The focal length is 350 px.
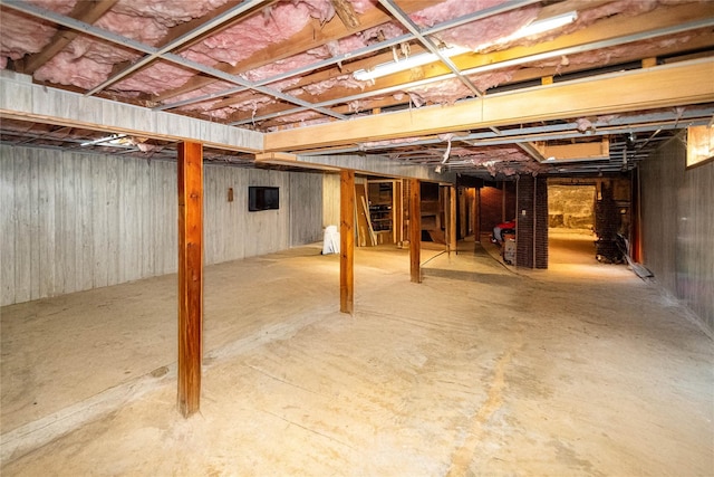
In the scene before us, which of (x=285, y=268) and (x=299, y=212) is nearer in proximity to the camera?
(x=285, y=268)

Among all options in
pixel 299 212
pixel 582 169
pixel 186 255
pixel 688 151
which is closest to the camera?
pixel 186 255

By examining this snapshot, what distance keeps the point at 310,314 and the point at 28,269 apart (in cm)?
399

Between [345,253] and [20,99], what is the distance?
3.26 meters

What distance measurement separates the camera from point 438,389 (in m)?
2.72

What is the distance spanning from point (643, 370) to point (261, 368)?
3.23m

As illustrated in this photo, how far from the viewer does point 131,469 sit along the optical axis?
1.91 meters

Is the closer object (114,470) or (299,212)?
(114,470)

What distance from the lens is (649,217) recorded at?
652 cm

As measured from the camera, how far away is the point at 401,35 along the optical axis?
4.85 ft

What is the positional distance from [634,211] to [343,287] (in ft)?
24.2

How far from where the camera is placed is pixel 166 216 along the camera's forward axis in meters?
6.52

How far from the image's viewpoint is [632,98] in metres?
1.73

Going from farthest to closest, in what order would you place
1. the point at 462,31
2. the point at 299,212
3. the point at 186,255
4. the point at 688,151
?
1. the point at 299,212
2. the point at 688,151
3. the point at 186,255
4. the point at 462,31

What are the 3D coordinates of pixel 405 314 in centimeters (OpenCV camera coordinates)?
(61, 96, 446)

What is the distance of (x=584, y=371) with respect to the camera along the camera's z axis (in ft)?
9.71

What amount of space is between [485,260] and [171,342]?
689 centimetres

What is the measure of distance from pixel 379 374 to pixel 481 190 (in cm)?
1194

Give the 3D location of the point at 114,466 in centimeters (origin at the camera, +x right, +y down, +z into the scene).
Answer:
(-132, 124, 193)

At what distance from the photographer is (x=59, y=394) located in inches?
97.7

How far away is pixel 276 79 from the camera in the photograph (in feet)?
6.27

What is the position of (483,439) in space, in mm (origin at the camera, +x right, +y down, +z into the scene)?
(765, 1212, 2139)

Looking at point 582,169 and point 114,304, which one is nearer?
point 114,304
